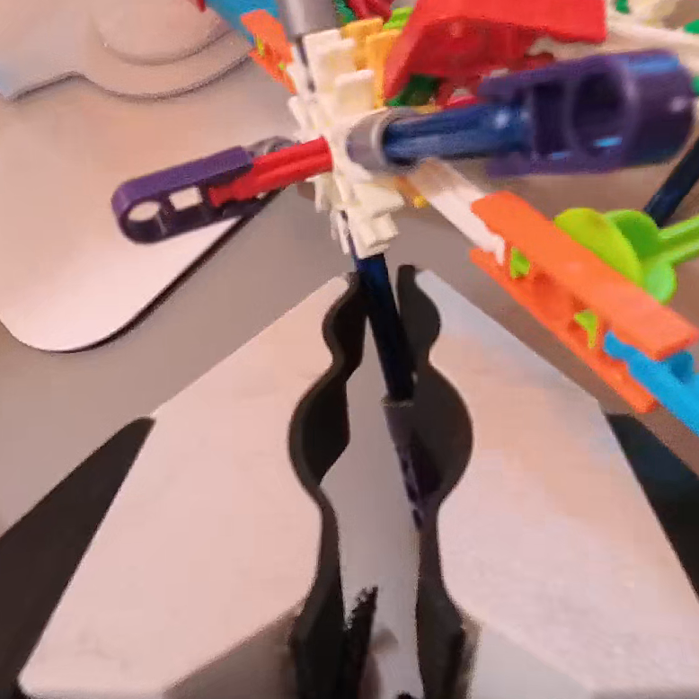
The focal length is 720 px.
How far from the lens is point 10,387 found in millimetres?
215

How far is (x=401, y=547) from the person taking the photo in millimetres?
164

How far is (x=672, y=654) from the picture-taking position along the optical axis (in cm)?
6.5

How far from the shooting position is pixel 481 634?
0.067m

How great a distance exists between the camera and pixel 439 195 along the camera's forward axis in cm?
11.0

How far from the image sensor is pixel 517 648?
0.215 ft

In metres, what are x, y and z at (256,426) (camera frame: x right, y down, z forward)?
(-0.011, 0.010, 0.094)

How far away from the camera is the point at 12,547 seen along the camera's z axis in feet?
0.257

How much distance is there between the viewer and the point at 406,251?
0.195 m

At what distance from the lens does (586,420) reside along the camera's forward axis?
9.3 cm
